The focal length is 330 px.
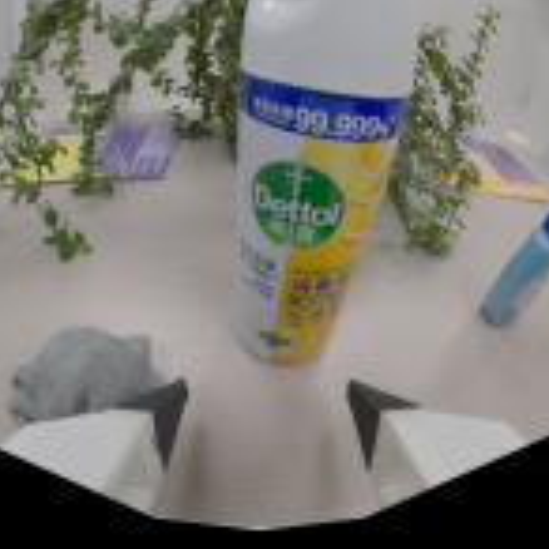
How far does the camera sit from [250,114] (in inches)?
3.98

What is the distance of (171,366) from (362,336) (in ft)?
0.43

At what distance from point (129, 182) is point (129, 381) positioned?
0.827 feet

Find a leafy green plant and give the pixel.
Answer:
(122,58)

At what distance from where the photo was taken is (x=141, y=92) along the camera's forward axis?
1.457ft

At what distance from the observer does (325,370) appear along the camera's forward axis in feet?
0.67

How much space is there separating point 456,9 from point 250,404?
2.036 feet

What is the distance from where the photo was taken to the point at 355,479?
15.5 cm

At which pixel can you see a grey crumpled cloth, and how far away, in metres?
[80,374], 0.134 metres

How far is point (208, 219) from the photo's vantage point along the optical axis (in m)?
0.29

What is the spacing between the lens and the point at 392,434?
0.09 meters

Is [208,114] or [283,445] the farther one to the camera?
[208,114]

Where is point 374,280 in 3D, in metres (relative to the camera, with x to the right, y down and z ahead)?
(0.081, 0.006, 0.261)

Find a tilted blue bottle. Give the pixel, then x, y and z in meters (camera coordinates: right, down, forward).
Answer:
[520, 268], at (0.184, 0.002, 0.194)

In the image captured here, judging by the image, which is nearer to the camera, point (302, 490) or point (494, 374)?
point (302, 490)

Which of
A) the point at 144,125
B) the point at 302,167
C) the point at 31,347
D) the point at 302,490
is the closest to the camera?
the point at 302,167

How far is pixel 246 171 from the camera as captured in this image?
0.12m

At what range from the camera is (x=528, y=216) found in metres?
0.36

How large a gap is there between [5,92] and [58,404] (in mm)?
263

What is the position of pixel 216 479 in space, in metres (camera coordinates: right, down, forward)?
(-0.029, 0.112, 0.150)
